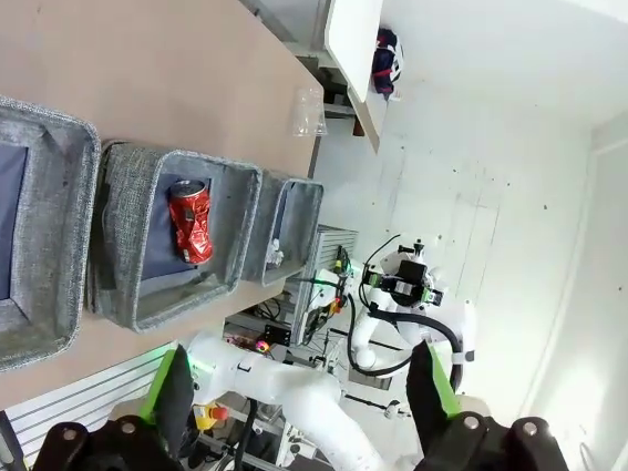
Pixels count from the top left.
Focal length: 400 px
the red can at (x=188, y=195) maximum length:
12.5 centimetres
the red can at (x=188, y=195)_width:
5.2 centimetres
